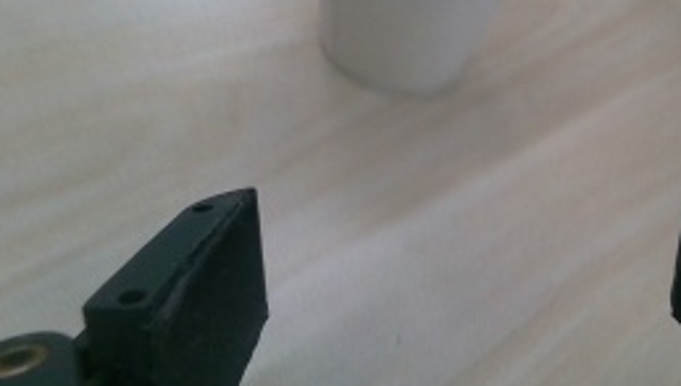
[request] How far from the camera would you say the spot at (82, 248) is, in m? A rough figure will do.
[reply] 0.16 meters.
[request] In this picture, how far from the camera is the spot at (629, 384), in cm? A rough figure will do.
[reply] 16 centimeters.
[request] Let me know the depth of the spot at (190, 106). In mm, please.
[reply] 198 millimeters.
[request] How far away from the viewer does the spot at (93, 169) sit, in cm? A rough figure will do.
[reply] 18 centimeters.
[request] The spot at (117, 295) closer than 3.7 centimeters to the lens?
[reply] No.
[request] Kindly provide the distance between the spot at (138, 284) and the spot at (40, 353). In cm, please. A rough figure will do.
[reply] 1 centimeter.
